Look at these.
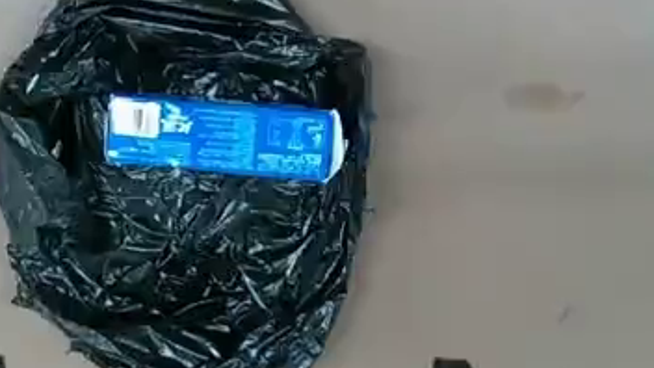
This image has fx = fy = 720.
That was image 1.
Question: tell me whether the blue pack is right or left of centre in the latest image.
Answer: left

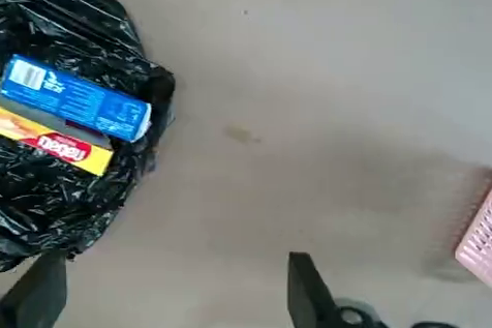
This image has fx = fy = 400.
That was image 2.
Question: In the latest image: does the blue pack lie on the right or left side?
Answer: left

